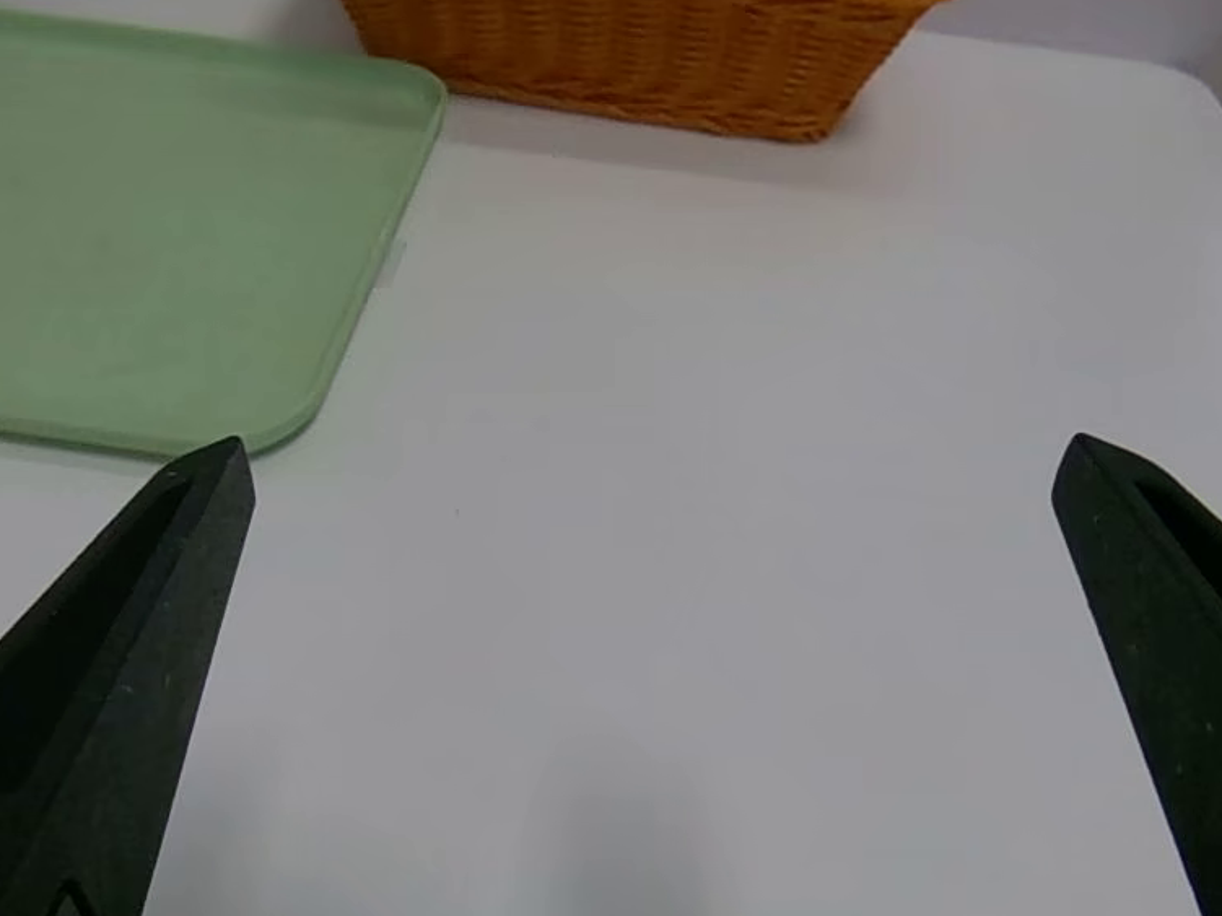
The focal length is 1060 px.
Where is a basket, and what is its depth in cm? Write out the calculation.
Pixel: (575, 18)
Edges: (358, 32), (907, 32)
Apparent span = 907 - 358 = 549 px
Real span: about 24.1 cm
Distance from the camera = focal length * real span / apparent span = 1060 * 24.1 / 549 = 46.5 cm
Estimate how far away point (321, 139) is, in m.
0.461
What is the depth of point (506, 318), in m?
0.383
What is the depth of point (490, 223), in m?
0.428
